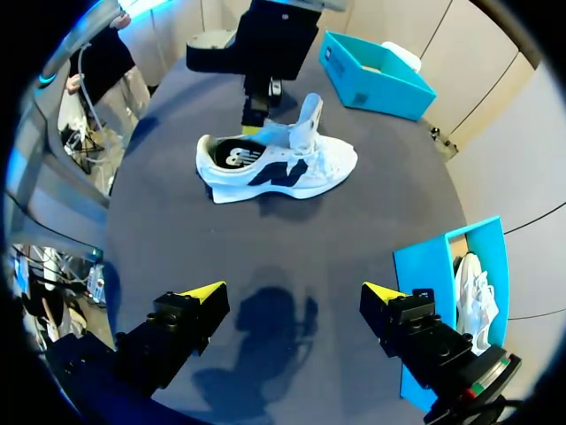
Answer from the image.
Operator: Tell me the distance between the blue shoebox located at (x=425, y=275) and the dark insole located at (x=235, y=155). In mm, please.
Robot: Approximately 367 mm.
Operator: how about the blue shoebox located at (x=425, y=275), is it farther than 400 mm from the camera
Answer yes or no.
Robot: No.
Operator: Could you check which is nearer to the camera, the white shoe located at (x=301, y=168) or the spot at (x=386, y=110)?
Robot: The white shoe located at (x=301, y=168).
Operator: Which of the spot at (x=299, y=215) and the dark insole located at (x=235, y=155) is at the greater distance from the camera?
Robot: The spot at (x=299, y=215).
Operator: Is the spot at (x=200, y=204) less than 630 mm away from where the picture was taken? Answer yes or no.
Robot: Yes.
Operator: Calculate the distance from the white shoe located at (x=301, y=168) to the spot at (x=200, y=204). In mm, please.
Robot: Approximately 198 mm.
